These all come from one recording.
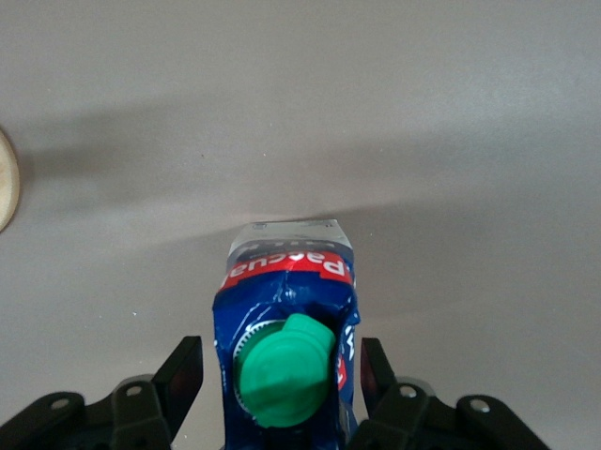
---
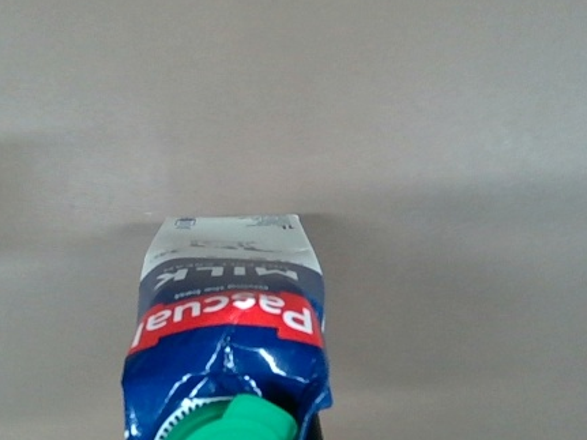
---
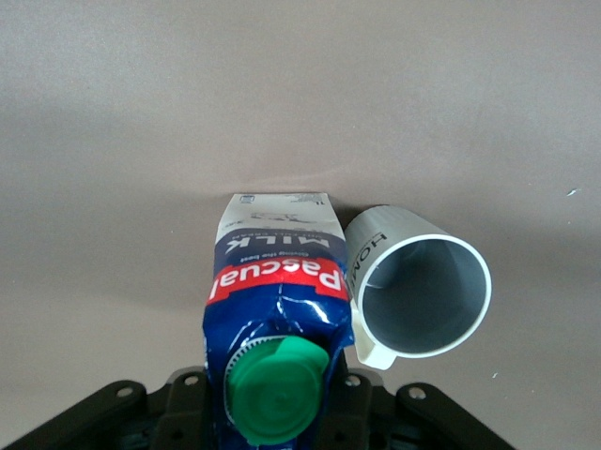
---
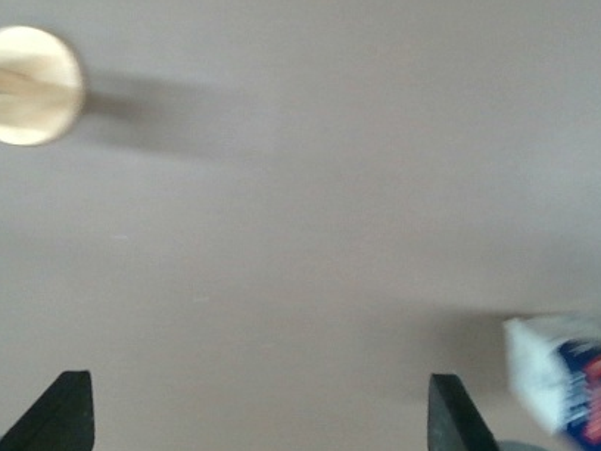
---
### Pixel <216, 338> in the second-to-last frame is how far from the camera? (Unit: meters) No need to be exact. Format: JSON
{"result_m": 0.11}

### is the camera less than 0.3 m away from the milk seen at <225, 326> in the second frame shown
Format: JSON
{"result": true}

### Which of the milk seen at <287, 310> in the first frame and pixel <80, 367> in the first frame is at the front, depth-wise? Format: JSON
{"result": "milk seen at <287, 310> in the first frame"}

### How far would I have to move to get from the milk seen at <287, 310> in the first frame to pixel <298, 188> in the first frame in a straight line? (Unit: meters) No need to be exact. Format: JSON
{"result_m": 0.18}

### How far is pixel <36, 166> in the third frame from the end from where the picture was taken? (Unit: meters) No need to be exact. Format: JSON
{"result_m": 0.33}

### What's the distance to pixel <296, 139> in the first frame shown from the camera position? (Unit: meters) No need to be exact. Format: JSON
{"result_m": 0.29}

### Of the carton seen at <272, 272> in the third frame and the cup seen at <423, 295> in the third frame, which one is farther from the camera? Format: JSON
{"result": "cup"}

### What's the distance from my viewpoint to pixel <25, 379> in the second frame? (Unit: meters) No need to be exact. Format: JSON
{"result_m": 0.34}

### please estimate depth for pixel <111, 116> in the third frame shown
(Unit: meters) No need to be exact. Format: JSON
{"result_m": 0.27}

